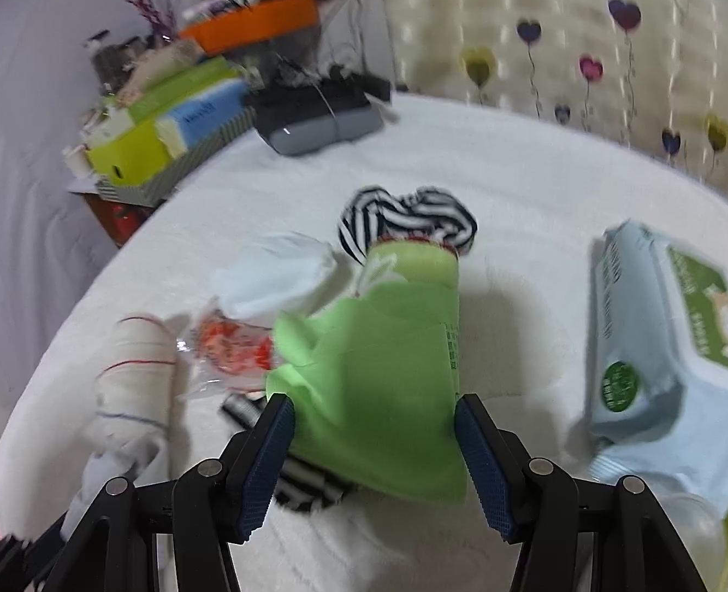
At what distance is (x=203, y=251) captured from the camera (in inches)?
10.40

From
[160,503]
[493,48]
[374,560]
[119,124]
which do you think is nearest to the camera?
[160,503]

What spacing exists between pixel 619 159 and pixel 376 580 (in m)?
0.447

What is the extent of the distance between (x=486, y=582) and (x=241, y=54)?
2.642ft

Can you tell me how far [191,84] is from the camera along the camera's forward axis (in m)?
0.405

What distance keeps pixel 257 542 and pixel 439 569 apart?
86 millimetres

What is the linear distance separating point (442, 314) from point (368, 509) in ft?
0.314

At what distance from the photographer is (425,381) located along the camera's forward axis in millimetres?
117

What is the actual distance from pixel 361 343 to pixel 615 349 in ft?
0.405

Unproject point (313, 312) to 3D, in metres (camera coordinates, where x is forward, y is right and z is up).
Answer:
(0.203, -0.031, -0.010)

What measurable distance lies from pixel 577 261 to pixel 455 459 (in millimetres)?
173

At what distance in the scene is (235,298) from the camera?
171 mm

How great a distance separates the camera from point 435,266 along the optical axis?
169 millimetres

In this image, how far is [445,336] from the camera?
131mm

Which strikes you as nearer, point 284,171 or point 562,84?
point 284,171

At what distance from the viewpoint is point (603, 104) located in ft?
1.323

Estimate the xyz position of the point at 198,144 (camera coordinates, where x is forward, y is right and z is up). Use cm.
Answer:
(39.7, -23.1, 21.5)

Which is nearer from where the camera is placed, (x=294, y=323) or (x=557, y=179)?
(x=294, y=323)

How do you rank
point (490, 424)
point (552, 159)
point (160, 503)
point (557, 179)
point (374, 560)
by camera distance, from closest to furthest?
point (160, 503) < point (490, 424) < point (374, 560) < point (557, 179) < point (552, 159)

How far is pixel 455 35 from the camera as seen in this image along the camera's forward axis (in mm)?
405

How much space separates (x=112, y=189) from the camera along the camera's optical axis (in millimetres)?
392

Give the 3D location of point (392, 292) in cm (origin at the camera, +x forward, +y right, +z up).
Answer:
(15.9, 1.3, 0.2)

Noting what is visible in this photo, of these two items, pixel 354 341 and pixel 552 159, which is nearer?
pixel 354 341
